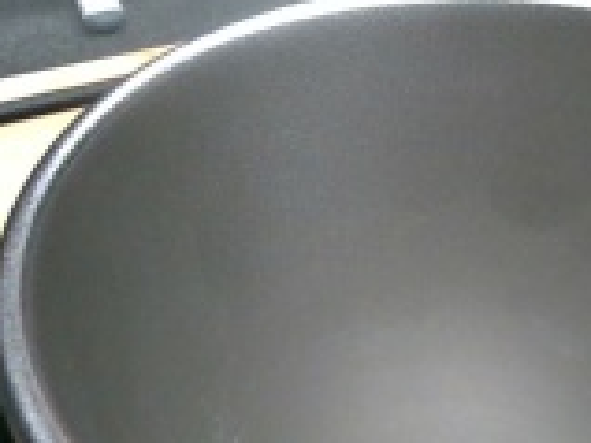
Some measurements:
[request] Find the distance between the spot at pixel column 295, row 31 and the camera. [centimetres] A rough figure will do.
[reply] 9 cm or so.
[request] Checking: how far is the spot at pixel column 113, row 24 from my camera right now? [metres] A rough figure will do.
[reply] It's roughly 1.44 m from the lens.
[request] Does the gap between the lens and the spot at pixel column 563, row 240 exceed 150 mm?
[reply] No.
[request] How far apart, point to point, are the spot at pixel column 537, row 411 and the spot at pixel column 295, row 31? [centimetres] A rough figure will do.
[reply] Close to 7 cm.
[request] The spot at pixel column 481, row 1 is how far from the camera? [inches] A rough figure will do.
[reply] 3 in.
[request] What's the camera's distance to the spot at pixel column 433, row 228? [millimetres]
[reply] 105 mm, roughly.
